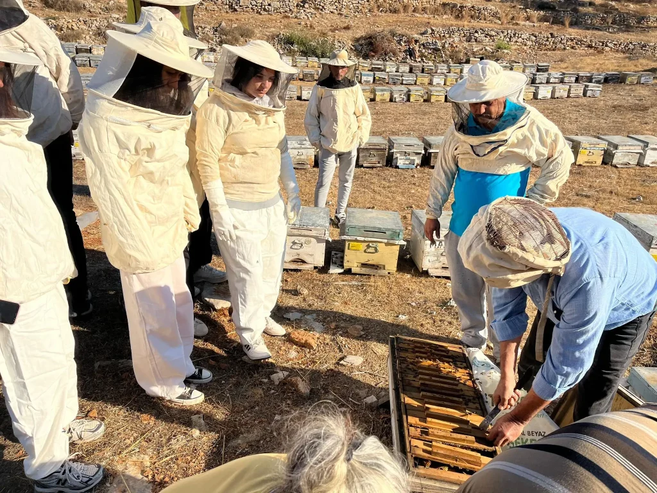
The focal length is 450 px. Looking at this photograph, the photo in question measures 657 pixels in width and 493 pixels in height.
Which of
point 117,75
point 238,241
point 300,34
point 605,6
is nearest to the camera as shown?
point 117,75

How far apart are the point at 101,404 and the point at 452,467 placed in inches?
84.7

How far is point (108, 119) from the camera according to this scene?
208 centimetres

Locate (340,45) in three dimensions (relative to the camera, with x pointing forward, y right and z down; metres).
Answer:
(21.69, 0.57, -9.59)

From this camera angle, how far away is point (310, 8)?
26.0 metres

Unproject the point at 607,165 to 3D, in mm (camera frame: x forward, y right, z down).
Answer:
(8234, 5064, -1463)

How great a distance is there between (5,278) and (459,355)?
2.37 metres

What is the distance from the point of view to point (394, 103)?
13.0m

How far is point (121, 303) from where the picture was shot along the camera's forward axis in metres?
3.68

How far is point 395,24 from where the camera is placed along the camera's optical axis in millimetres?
25125

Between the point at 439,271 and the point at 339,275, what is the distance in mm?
1029

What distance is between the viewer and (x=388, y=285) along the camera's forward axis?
179 inches

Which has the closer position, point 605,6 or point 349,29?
point 349,29

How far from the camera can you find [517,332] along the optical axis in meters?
2.15

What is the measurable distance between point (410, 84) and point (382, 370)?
13.8 meters

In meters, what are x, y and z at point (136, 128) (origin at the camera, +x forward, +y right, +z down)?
(2.15, -0.91, -0.56)

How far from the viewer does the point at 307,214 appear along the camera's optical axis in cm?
450

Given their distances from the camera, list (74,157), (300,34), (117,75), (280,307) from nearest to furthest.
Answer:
(117,75) < (280,307) < (74,157) < (300,34)

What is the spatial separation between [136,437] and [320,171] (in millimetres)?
3752

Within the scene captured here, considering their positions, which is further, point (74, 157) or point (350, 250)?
point (74, 157)

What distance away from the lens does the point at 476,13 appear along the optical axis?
2803 centimetres

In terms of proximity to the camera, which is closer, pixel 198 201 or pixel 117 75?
pixel 117 75

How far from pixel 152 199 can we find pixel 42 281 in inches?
25.4
